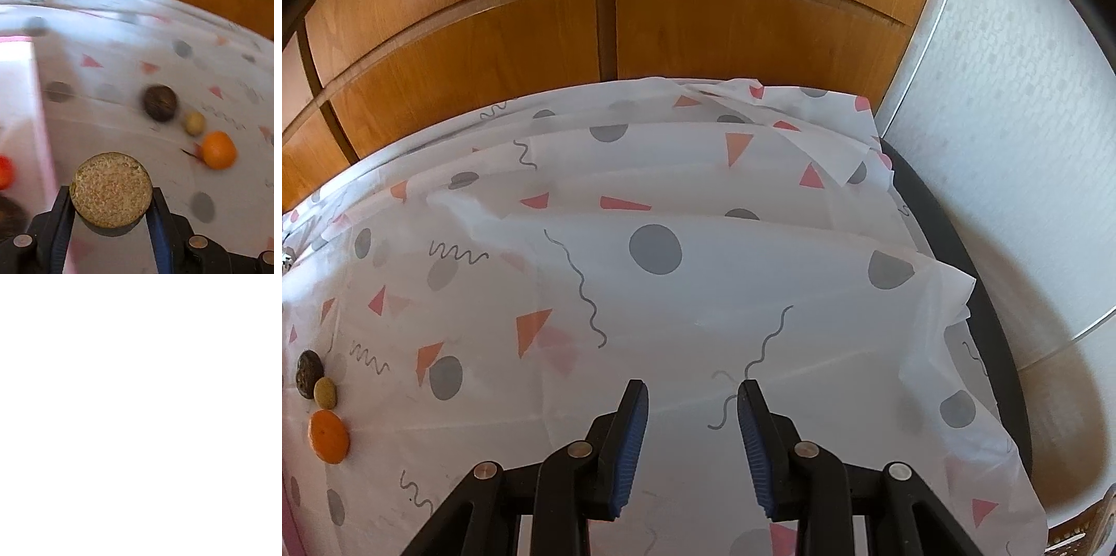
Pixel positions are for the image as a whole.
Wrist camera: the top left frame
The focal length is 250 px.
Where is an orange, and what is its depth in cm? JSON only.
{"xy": [220, 150], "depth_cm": 22.8}
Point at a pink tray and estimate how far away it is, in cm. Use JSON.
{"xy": [42, 137], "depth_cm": 18.4}
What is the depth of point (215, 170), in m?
0.245
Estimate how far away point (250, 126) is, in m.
0.306
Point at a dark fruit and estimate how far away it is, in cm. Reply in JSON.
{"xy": [161, 102], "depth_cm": 25.7}
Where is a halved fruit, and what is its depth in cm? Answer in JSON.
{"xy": [110, 194], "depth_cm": 10.3}
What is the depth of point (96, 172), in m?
0.107
